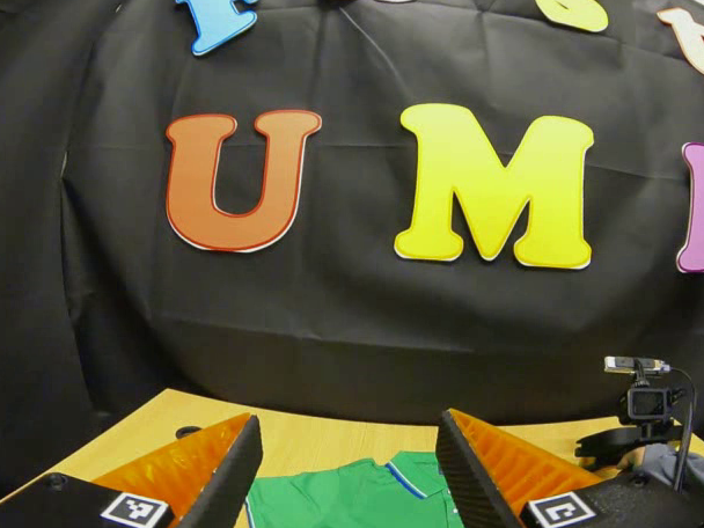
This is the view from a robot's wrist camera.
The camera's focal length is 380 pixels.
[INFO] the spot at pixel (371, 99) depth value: 61.5 centimetres.
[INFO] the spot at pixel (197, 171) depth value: 66.8 centimetres.
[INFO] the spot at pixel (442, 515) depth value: 34.8 centimetres.
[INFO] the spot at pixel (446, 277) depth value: 58.7 centimetres.
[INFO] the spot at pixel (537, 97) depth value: 56.3 centimetres.
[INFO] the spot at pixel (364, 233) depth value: 61.4 centimetres.
